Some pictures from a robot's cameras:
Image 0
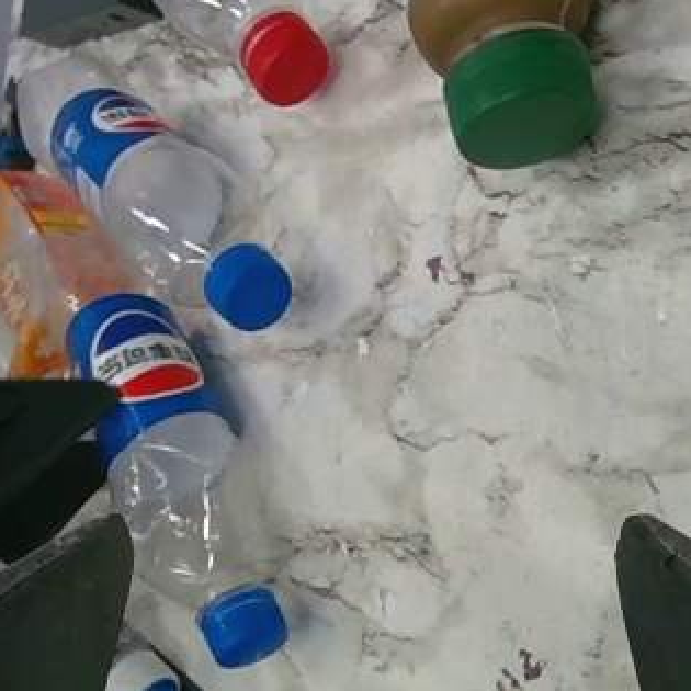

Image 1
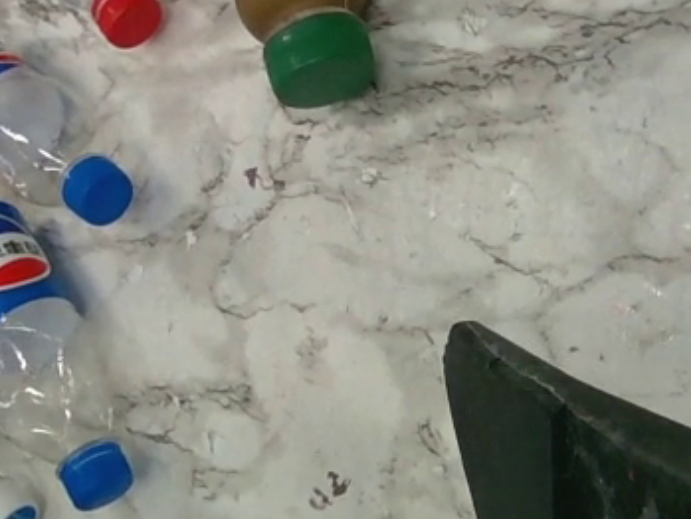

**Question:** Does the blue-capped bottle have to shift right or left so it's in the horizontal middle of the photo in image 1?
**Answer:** Right.

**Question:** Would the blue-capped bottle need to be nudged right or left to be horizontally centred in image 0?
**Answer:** Right.

